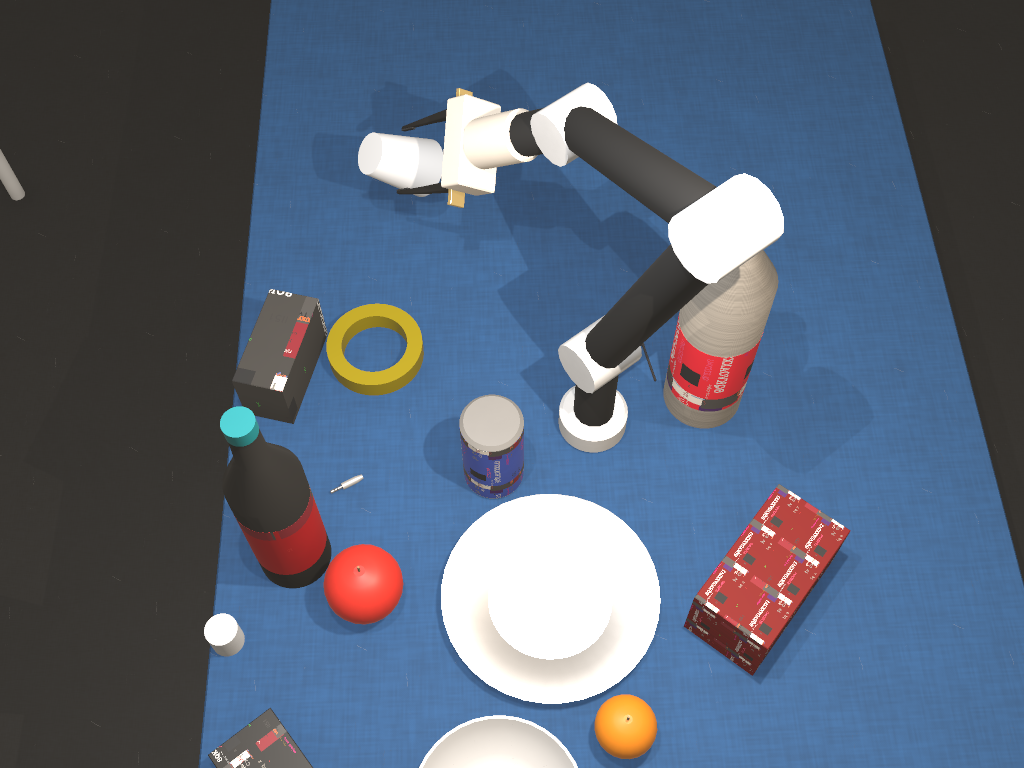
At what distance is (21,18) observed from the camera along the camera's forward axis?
260.2 cm

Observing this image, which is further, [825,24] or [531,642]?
[825,24]

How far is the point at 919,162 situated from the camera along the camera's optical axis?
2.382 m

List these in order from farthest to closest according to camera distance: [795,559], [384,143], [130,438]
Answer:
[130,438] → [384,143] → [795,559]

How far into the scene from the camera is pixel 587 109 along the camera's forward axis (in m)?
1.125

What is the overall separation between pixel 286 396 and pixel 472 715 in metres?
0.396

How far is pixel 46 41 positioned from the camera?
2566 millimetres

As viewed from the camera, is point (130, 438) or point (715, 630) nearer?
point (715, 630)

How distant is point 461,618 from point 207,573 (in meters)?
0.869

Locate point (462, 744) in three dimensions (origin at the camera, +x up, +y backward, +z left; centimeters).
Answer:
(-34.7, -114.2, 4.8)

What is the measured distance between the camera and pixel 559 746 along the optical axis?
112.5 cm

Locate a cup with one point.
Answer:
(401, 160)

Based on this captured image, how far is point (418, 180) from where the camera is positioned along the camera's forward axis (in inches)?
53.84

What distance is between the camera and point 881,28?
101.13 inches

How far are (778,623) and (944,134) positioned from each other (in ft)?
5.272

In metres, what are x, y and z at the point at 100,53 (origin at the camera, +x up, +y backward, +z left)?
(0.709, -2.547, 0.883)

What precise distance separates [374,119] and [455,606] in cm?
68.9

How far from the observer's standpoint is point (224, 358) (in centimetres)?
216.3
